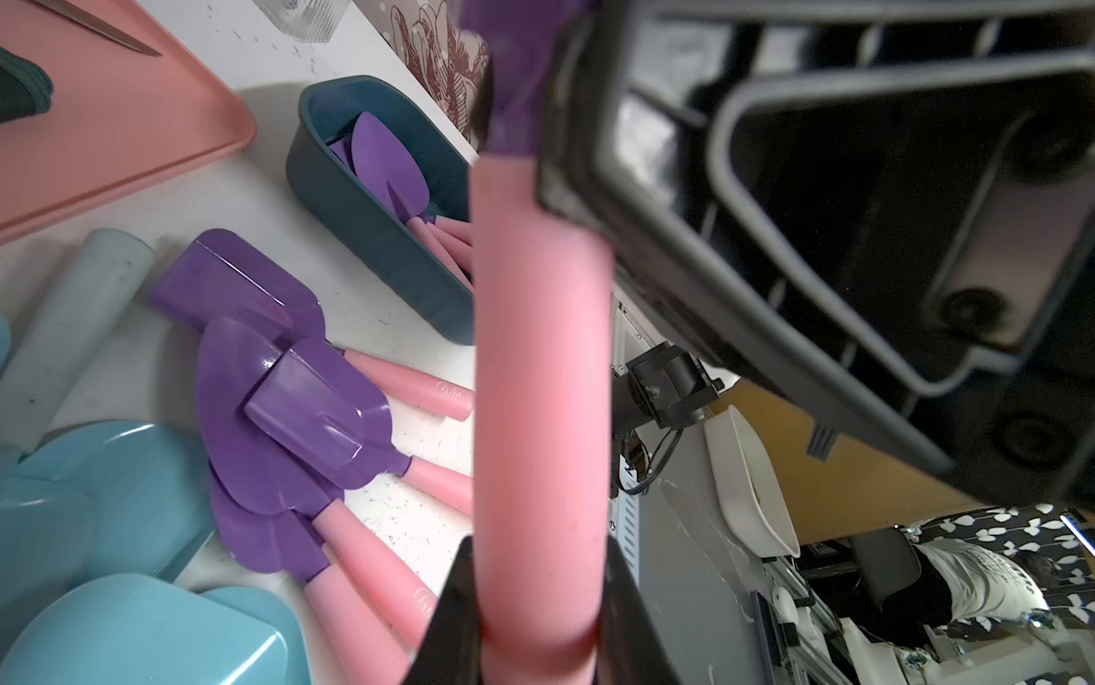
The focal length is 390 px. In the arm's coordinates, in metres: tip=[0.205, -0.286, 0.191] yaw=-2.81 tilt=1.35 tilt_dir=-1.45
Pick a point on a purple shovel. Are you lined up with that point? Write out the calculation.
Purple shovel: pixel (317, 407)
Spot straight below the gripper: (541, 552)
Gap right in the picture ≈ -0.035 m
Gap up in the picture ≈ 0.103 m
Picture right, in the arm's axes = (cos(yaw), sin(yaw)) = (cos(-2.81), sin(-2.81)) = (-0.946, -0.326)
Picture up, in the arm's axes = (-sin(yaw), cos(yaw)) = (0.326, -0.946)
Move = gap right * picture right + gap up * picture up = -0.035 * (-0.946, -0.326) + 0.103 * (0.326, -0.946) = (0.067, -0.086) m
Goal = tip + move = (0.205, -0.286) + (0.067, -0.086) = (0.272, -0.372) m
Distance to move = sqrt(0.067^2 + (-0.086)^2) = 0.109 m
Lined up (within 0.02 m)? 0.109 >= 0.02, so no
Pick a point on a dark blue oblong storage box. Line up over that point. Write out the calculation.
Dark blue oblong storage box: pixel (325, 184)
Spot straight below the gripper: (541, 552)
Gap right in the picture ≈ -0.100 m
Gap up in the picture ≈ 0.245 m
Picture right, in the arm's axes = (cos(yaw), sin(yaw)) = (cos(-2.81), sin(-2.81)) = (-0.946, -0.326)
Picture up, in the arm's axes = (-sin(yaw), cos(yaw)) = (0.326, -0.946)
Move = gap right * picture right + gap up * picture up = -0.100 * (-0.946, -0.326) + 0.245 * (0.326, -0.946) = (0.174, -0.199) m
Goal = tip + move = (0.205, -0.286) + (0.174, -0.199) = (0.379, -0.485) m
Distance to move = sqrt(0.174^2 + (-0.199)^2) = 0.264 m
Lined up before the move (within 0.02 m)? 0.264 >= 0.02, so no
